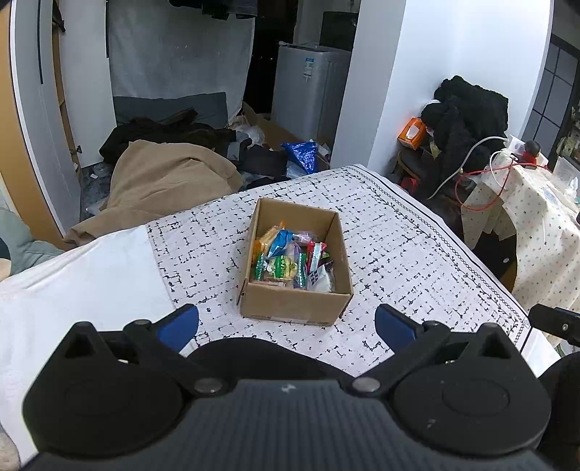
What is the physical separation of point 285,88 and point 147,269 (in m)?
1.54

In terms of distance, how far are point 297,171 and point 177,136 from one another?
2.383 ft

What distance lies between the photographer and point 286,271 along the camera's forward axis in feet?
1.40

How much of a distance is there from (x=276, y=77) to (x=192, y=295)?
166.3 cm

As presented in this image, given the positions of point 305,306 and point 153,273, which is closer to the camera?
point 305,306

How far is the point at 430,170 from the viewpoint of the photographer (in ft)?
3.13

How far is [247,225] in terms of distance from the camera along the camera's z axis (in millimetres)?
577

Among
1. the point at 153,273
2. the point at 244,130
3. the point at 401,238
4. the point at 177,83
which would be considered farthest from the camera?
the point at 244,130

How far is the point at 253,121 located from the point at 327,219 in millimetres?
1676

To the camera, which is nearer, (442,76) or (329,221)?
(329,221)

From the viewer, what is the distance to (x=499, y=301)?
0.49 meters

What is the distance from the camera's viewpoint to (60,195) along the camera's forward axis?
2.594 ft

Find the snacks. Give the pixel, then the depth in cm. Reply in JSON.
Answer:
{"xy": [292, 261], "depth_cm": 44.7}

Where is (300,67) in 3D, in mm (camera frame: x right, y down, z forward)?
(81, -1035, 1365)

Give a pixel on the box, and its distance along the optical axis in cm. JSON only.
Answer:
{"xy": [294, 308], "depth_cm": 38.6}

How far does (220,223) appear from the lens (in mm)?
575

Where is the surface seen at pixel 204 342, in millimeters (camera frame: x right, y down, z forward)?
(-126, 154, 376)

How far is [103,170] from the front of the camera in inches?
57.36

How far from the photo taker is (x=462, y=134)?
33.43 inches
